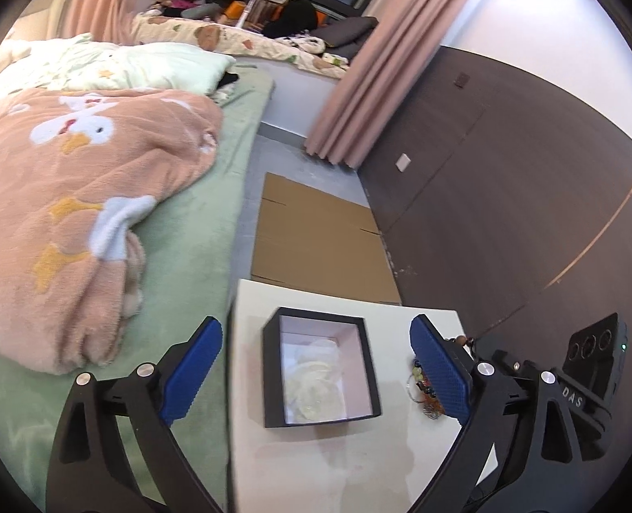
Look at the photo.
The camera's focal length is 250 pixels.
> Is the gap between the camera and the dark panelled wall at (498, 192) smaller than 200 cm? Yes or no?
yes
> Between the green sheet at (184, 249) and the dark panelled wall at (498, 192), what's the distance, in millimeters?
approximately 1005 mm
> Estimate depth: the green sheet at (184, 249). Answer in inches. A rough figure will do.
approximately 12 in
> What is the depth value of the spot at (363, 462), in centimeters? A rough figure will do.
approximately 22 cm
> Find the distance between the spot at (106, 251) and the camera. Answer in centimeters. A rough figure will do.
approximately 18 cm
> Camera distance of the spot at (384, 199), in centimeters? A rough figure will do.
approximately 145 cm
